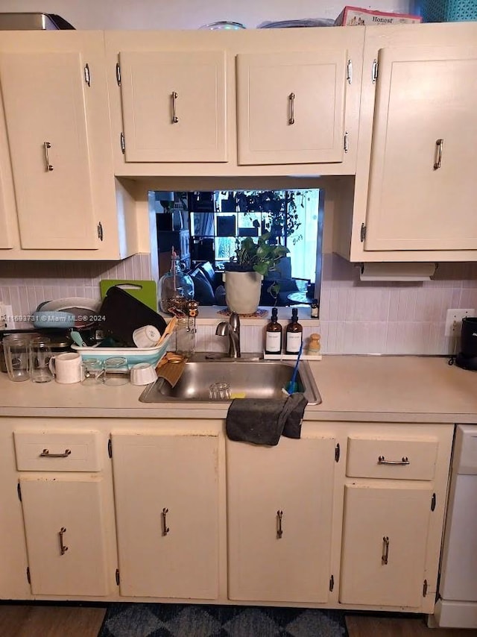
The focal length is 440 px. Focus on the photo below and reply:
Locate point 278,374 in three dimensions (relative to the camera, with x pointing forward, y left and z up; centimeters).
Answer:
(183, -17, -23)

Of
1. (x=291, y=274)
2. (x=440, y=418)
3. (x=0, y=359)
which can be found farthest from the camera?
(x=291, y=274)

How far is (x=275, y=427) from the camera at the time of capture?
1.38 meters

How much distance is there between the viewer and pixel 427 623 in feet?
5.19

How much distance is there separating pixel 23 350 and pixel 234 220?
193cm

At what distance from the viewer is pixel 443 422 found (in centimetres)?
139

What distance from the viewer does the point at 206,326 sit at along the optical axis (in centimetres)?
192

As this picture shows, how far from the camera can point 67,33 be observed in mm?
1431

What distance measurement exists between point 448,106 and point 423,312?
2.64 feet

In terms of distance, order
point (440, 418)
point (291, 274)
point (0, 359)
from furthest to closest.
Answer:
point (291, 274) > point (0, 359) > point (440, 418)

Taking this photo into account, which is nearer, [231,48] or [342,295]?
[231,48]

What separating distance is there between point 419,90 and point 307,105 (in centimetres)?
36

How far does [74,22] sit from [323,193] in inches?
47.4

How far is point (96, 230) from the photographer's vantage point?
1577mm

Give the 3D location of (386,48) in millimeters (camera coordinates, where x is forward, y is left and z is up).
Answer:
(1396, -470, 859)

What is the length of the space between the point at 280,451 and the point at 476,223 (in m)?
1.02

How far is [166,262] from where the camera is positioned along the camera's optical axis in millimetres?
2389

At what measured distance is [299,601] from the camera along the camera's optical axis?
1550mm

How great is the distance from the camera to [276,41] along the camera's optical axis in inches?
55.7

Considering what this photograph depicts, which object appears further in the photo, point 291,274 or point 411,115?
point 291,274

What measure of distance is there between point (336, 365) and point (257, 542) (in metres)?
0.73

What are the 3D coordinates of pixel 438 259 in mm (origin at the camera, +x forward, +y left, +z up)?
(1557, -709, 207)

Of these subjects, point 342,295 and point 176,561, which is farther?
point 342,295
